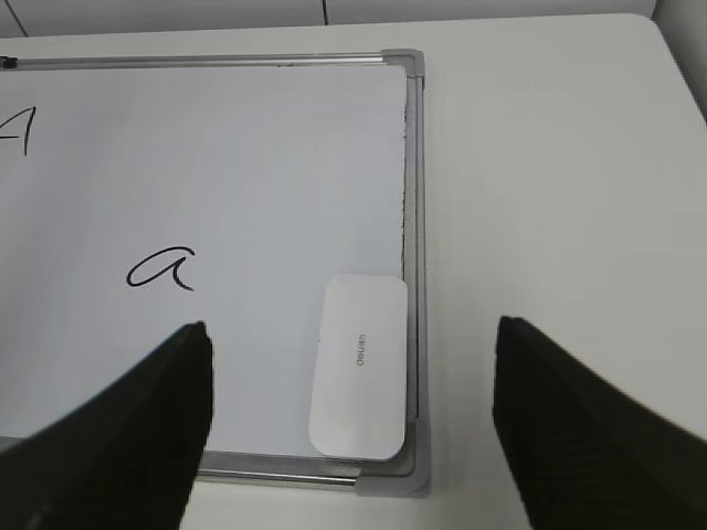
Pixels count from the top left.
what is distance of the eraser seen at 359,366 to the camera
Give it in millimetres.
350
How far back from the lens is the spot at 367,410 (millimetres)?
334
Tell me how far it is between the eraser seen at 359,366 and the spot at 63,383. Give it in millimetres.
222
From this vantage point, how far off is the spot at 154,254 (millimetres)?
463
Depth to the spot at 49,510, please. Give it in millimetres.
59
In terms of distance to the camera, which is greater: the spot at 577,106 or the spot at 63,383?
spot at 577,106
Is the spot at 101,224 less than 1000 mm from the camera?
Yes
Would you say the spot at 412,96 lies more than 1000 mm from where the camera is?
No
